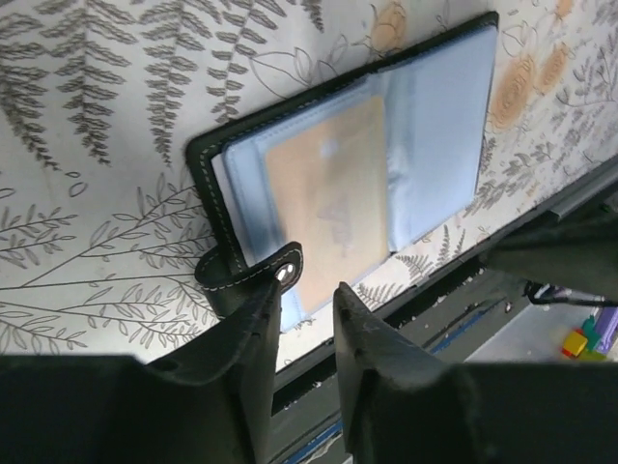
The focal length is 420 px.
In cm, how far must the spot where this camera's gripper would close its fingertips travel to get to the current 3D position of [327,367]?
12.1

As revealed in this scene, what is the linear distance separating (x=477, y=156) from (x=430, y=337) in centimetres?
16.2

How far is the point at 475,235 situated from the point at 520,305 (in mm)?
194

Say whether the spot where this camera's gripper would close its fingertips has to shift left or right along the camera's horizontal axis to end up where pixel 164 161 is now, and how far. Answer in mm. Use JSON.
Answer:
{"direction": "left", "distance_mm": 42}

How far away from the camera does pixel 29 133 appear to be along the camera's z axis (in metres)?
0.101

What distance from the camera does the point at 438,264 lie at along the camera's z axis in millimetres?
277

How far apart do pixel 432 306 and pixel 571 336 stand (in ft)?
2.004

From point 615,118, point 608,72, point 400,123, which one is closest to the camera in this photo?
point 400,123

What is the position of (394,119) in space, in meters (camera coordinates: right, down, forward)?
(0.035, -0.046, 0.169)

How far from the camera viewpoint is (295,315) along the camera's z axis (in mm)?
186

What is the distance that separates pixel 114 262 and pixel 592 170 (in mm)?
438

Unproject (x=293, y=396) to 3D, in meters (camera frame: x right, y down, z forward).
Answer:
(-0.009, 0.096, 0.241)

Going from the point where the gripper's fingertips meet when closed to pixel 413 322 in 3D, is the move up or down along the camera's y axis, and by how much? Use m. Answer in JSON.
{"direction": "down", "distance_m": 0.044}

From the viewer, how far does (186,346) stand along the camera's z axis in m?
0.085

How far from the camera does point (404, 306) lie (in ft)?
0.913

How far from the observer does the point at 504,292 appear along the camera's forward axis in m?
0.386

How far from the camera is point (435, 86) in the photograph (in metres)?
0.175

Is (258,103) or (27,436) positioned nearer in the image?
(27,436)

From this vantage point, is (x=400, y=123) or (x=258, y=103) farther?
(x=400, y=123)

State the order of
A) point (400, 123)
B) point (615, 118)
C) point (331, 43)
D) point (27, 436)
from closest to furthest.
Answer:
point (27, 436)
point (331, 43)
point (400, 123)
point (615, 118)

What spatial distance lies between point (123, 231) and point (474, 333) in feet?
1.122

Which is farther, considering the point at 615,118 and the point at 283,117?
the point at 615,118

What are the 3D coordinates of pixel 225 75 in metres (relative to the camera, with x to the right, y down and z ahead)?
(-0.025, -0.047, 0.125)

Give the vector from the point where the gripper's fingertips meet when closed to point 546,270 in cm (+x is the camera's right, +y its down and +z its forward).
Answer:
(9.3, -0.6, 1.0)

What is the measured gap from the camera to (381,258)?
21.1 cm

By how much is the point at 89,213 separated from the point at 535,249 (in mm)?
150

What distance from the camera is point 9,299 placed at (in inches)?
4.55
